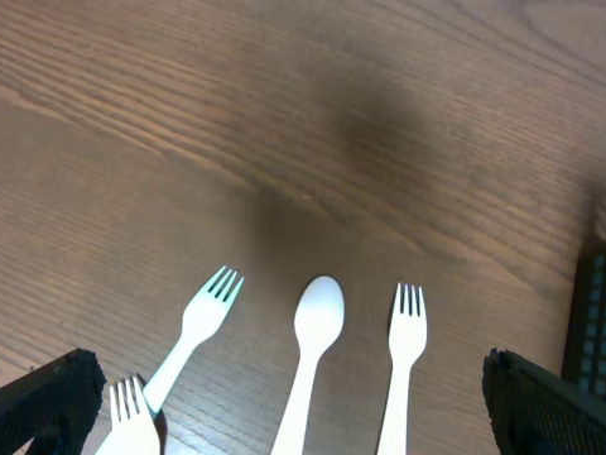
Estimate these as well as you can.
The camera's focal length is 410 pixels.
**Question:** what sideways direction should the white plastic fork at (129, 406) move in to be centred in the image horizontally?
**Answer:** Right

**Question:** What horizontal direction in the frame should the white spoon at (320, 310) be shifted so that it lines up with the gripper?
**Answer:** Left

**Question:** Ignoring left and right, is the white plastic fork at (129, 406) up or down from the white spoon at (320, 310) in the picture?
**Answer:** Down

